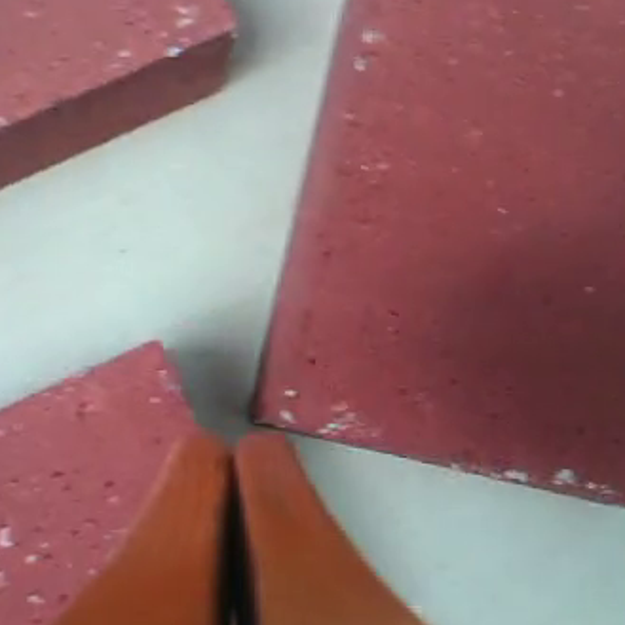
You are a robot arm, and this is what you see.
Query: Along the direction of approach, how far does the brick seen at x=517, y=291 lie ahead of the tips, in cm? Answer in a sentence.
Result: Counting only the direction the gripper points, the brick seen at x=517, y=291 is ahead of the jaw tips by 12.3 cm.
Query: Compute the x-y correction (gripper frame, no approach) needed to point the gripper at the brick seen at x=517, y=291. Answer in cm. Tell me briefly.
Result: Go 7.5 cm to the right and 2.1 cm down.
